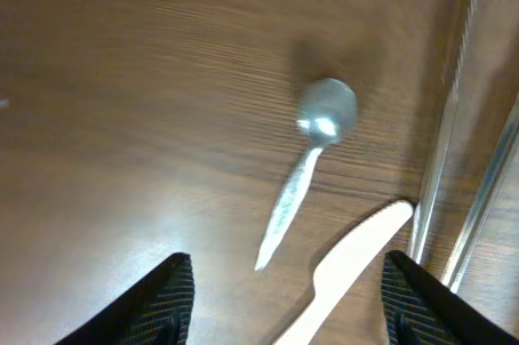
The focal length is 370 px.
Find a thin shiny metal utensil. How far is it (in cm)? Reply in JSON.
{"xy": [328, 103], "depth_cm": 17.8}
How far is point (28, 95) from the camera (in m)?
0.221
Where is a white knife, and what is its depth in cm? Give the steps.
Location: (341, 266)
Edge pixels: (324, 259), (352, 282)
Size in pixels = sqrt((352 - 324)**2 + (282 - 259)**2) = 36 px
Physical size ~ 2.2 cm
Depth = focal length * physical size / size in pixels = 370 * 2.2 / 36 = 22.6 cm
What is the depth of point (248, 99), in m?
0.196
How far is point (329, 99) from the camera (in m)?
0.179
